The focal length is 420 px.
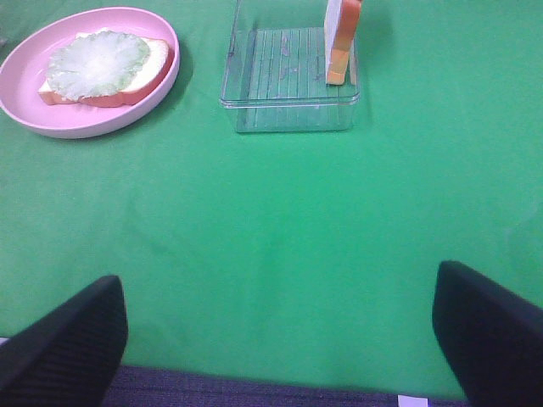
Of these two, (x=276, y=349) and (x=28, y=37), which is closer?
(x=276, y=349)

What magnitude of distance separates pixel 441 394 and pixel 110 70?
1.405 feet

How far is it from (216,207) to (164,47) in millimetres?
214

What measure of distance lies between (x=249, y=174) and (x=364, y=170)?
0.107m

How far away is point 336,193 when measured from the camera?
0.380m

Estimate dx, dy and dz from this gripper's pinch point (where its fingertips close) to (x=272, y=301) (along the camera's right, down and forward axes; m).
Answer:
(0.001, 0.056, 0.210)

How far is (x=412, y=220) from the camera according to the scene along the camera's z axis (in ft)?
1.175

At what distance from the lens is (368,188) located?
0.380 meters

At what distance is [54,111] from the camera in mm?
470

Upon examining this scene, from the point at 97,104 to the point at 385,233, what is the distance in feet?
1.069

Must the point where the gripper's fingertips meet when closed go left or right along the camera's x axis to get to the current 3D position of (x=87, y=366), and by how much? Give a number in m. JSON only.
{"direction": "left", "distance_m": 0.042}

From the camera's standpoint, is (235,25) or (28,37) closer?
(235,25)

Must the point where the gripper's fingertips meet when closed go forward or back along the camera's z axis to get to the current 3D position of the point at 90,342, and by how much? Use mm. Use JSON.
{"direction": "back", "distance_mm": 22}

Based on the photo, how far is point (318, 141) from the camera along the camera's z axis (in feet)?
1.366

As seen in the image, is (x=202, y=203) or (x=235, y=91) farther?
(x=235, y=91)

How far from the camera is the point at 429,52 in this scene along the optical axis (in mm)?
472

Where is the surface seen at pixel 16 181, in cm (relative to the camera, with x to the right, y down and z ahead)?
(-25.2, -0.7, 42.3)

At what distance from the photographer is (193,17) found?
1.810ft

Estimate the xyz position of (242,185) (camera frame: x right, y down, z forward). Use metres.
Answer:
(-0.027, -0.003, 0.395)

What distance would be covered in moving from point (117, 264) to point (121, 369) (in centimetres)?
8.7

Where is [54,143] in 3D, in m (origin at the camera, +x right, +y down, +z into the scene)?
(-0.227, -0.047, 0.448)

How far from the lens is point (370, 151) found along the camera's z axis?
40.4cm

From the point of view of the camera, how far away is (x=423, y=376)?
0.291 m

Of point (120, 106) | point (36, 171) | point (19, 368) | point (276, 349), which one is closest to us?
point (19, 368)

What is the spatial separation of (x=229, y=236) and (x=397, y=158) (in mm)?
171

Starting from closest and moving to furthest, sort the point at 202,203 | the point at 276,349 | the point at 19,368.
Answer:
the point at 19,368 < the point at 276,349 < the point at 202,203

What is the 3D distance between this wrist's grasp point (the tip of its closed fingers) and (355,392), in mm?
208
